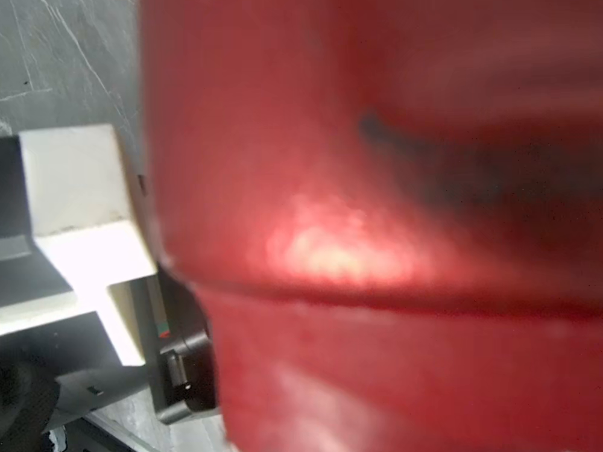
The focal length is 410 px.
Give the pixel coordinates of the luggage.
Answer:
(530, 164)

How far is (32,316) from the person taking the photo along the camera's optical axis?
128 millimetres

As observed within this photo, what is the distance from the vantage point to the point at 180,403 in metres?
0.174

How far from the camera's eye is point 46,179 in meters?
0.108

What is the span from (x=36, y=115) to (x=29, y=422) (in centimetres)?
29.2

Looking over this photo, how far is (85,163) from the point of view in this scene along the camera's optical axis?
11.1 cm

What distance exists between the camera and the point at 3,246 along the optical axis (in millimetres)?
104

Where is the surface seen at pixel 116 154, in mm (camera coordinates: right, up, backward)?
(-44, 16, -114)

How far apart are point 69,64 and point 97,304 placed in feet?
1.078

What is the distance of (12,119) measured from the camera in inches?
16.68

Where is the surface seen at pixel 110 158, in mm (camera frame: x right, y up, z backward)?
(-45, 15, -113)

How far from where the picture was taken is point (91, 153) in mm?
112

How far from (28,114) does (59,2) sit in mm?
92

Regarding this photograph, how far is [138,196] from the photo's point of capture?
4.69 inches
